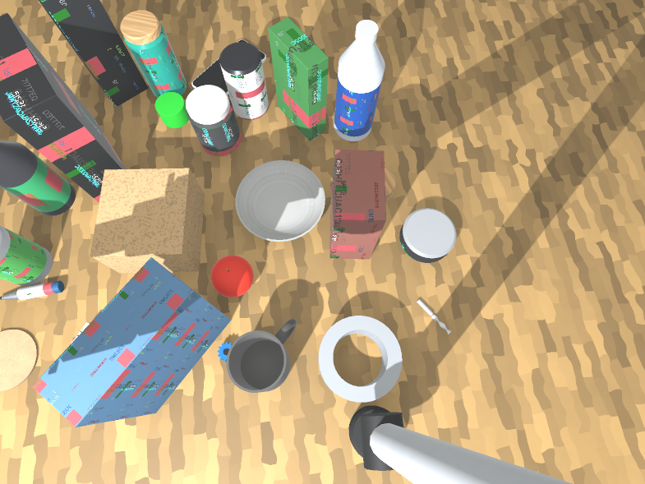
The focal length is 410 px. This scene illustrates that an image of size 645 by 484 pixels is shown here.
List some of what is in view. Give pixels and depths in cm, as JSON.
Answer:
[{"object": "bowl", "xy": [280, 200], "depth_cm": 69.0}, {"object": "marker", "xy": [35, 291], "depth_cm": 61.7}, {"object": "mug", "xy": [260, 359], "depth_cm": 60.4}]

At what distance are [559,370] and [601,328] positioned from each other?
0.328 ft

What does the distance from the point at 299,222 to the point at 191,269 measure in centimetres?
18.6

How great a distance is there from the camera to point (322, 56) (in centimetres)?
57.5

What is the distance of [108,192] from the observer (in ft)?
1.942

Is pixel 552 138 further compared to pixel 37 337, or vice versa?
pixel 552 138

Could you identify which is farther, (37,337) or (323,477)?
(37,337)

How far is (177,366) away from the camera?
1.752 feet

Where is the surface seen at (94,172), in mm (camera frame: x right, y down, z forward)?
(-349, -105, 621)

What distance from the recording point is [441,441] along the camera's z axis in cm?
31.1

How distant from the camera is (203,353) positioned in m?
0.605

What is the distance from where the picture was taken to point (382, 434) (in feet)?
1.412

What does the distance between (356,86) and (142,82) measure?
411mm

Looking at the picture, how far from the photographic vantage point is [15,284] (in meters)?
0.638

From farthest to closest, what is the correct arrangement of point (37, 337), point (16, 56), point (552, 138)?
point (552, 138) > point (37, 337) > point (16, 56)

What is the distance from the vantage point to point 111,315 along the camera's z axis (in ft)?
1.372

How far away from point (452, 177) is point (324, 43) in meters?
0.372

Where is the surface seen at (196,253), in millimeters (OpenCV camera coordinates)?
(-197, 18, 639)
